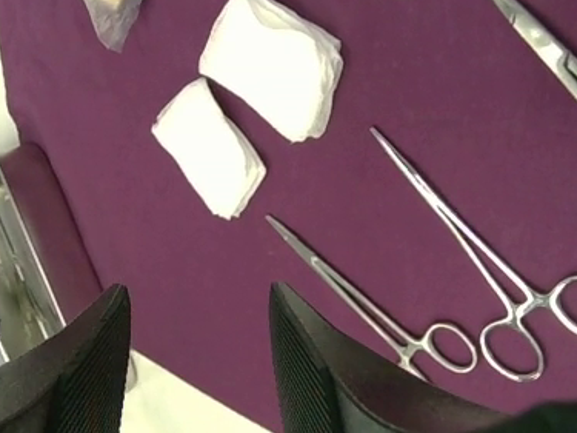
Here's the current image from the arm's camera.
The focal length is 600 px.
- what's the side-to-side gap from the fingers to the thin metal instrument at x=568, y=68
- Right 12.8cm
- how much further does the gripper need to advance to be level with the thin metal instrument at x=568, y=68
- 9.4cm
